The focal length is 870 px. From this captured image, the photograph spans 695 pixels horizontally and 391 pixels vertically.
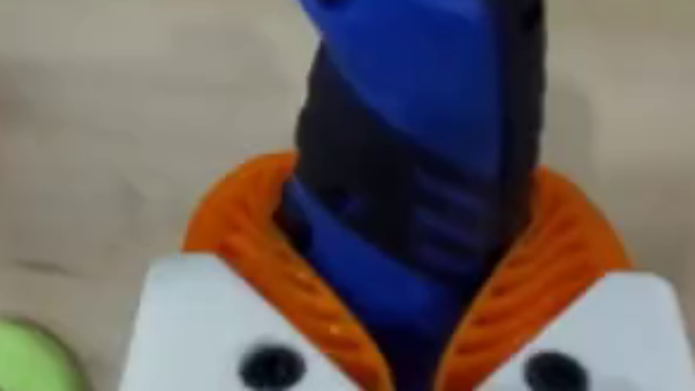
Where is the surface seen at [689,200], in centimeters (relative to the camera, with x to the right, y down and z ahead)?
(16.8, 0.2, 42.1)

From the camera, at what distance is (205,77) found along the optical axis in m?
0.456

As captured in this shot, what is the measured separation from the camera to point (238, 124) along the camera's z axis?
0.451 m

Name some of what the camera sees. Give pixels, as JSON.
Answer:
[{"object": "screwdriver", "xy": [413, 119]}]

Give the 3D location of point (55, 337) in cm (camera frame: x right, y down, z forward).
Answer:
(-14.5, 7.0, 44.5)

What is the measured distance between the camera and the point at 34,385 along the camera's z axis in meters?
0.424

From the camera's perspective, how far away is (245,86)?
0.453 meters

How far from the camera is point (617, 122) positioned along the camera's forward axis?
431 millimetres

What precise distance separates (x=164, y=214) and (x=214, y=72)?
0.078 metres

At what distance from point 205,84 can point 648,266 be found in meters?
0.243

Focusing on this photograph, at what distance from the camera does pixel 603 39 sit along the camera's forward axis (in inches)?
17.22

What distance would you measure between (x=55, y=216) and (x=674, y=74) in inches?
12.78

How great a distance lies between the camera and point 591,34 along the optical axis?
17.26 inches

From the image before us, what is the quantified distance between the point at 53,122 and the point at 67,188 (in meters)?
0.037

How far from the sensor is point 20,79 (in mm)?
467
